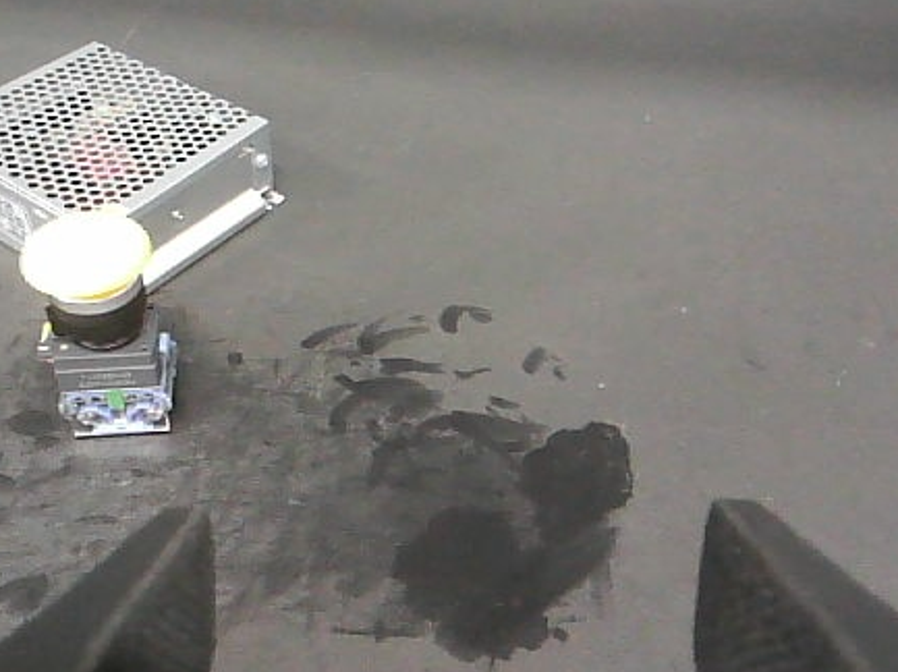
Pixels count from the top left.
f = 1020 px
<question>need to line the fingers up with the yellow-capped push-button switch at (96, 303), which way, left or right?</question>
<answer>Left</answer>
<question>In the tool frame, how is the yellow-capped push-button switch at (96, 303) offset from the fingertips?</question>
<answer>11.0 centimetres left; 3.9 centimetres down; 20.1 centimetres forward</answer>
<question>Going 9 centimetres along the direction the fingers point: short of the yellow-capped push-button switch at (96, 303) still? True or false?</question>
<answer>True</answer>
